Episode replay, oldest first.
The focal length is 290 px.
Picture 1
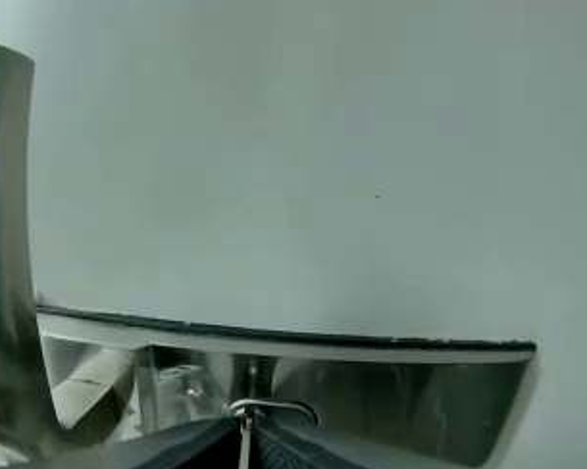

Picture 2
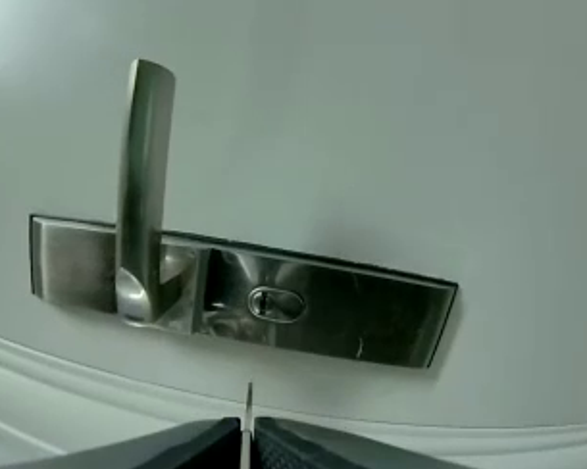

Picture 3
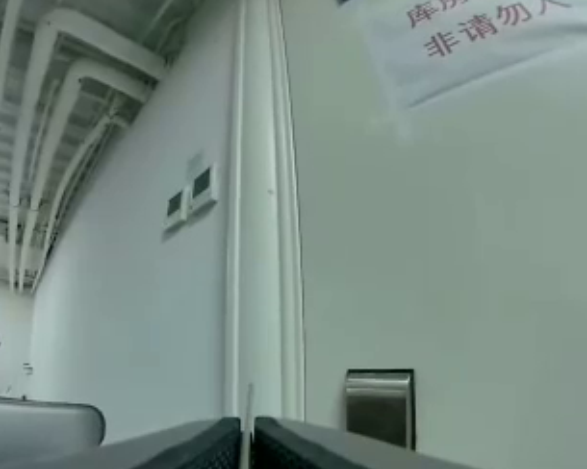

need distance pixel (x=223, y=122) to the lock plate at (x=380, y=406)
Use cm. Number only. 58.5
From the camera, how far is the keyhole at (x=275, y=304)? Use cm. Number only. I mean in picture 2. 18.3
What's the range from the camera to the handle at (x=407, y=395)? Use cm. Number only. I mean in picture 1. 11.7
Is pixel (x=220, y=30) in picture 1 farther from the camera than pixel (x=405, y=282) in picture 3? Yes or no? no
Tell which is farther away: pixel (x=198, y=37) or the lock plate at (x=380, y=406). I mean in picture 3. pixel (x=198, y=37)
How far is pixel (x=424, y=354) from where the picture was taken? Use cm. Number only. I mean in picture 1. 11.5
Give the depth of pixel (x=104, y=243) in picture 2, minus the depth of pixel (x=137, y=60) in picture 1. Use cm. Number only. 7.4
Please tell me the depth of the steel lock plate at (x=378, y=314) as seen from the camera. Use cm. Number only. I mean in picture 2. 18.7
